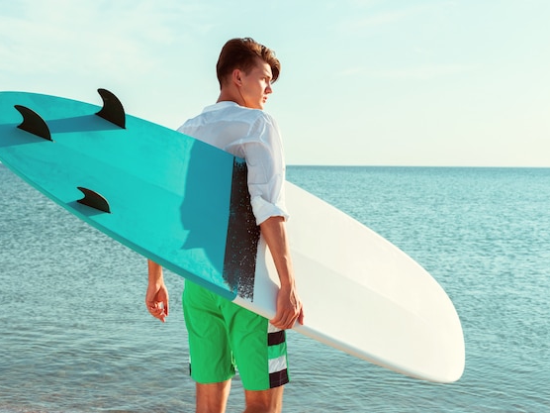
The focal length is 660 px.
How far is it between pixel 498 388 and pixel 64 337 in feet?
12.5

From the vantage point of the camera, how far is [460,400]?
4.74 m

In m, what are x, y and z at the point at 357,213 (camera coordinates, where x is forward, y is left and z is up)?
(24.84, -3.11, -0.26)

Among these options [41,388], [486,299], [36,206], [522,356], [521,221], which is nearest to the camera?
[41,388]

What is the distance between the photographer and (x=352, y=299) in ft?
8.03

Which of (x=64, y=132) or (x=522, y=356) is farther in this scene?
(x=522, y=356)

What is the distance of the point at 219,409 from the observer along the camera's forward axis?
6.72 ft

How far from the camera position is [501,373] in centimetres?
540

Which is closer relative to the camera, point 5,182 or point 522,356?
point 522,356

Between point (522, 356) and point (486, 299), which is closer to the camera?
point (522, 356)

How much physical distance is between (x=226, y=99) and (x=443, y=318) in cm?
159

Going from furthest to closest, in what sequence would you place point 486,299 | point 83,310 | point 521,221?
point 521,221 → point 486,299 → point 83,310

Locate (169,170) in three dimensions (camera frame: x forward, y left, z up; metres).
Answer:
(2.07, 0.33, 0.11)

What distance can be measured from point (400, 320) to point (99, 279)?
302 inches

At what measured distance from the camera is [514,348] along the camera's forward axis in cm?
628

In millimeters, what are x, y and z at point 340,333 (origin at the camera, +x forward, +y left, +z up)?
(2157, -215, -414)

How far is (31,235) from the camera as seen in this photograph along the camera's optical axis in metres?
16.7

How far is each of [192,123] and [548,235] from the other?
17780 mm

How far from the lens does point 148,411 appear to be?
4.36 m

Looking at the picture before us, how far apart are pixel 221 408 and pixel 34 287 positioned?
24.7 ft

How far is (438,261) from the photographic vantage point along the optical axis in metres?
12.5

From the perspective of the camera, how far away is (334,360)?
17.8 feet

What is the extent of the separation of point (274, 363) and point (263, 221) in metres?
0.41
